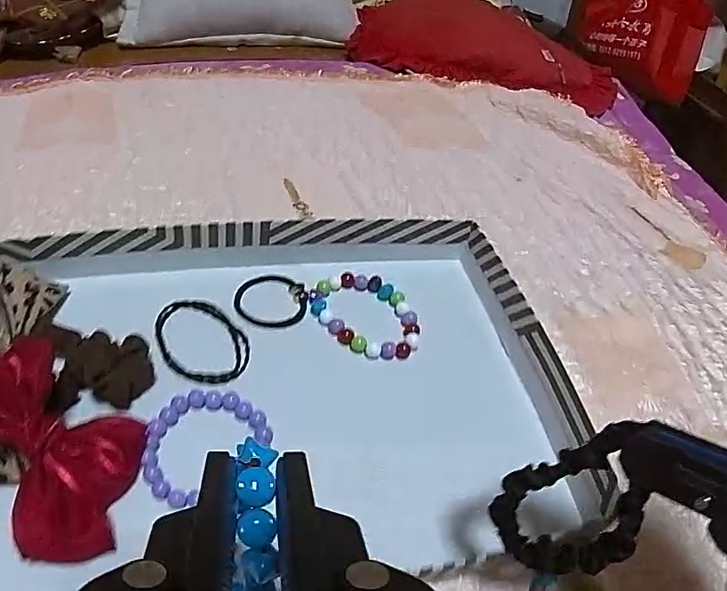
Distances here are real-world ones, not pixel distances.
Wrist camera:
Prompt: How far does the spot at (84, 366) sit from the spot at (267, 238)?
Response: 14.5 cm.

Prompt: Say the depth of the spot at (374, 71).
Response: 68.1 cm.

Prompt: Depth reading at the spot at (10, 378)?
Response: 21.3 cm.

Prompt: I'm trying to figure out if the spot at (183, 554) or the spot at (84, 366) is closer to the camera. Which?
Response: The spot at (183, 554).

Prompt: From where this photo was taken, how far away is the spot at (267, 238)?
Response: 34.7 cm.

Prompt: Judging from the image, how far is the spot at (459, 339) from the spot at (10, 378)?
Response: 26.2 cm.

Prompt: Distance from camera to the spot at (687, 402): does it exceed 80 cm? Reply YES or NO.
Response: NO.

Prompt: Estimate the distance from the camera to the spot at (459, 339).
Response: 34.7 cm.

